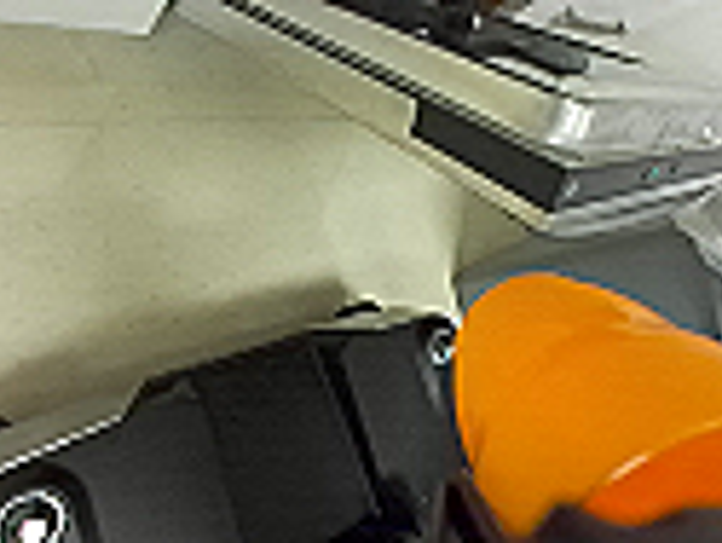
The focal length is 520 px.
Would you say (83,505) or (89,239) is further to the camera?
(89,239)

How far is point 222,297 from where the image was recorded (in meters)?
0.899

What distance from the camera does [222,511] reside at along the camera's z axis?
56.0cm

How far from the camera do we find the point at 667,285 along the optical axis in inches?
33.33

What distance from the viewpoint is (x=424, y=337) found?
0.786 meters

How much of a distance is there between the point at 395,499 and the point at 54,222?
615 mm

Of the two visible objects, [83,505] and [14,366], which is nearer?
[83,505]

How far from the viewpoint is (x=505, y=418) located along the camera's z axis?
0.141 metres

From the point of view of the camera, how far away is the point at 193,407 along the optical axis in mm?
574

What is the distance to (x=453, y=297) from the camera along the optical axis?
124.5cm

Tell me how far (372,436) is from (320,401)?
83 millimetres

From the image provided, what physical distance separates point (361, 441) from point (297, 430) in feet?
0.284

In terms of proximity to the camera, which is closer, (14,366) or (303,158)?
(14,366)

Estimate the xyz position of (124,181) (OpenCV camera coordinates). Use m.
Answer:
(-0.366, -0.139, 0.836)

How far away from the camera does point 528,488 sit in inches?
4.92

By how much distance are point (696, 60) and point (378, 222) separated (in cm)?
69.4

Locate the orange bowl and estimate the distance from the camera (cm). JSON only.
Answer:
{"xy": [632, 407], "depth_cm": 11.7}

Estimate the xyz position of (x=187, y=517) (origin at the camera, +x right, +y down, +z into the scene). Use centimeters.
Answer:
(-17.5, 24.9, 54.1)
